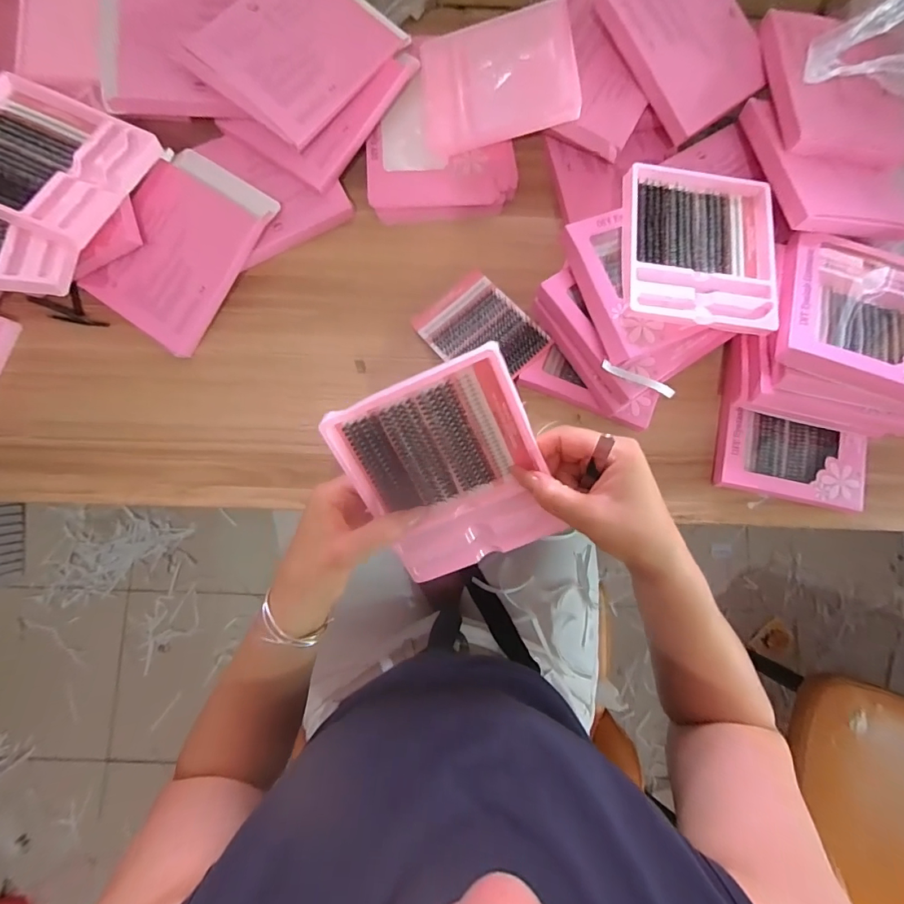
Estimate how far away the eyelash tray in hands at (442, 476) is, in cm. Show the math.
Opposite edges: (398, 382), (478, 563)
Actual span ≈ 14.7 cm
Span in the image = √((478 - 398)² + (563 - 382)²) = 198 px
Focal length ≈ 450 px
Depth = focal length × actual span / span in the image = 450 × 14.7 / 198 = 33.4 cm
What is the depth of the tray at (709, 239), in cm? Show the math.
Opposite edges: (699, 172), (699, 326)
Actual span ≈ 14.1 cm
Span in the image = 326 - 172 = 154 px
Depth = focal length × actual span / span in the image = 450 × 14.1 / 154 = 41.2 cm
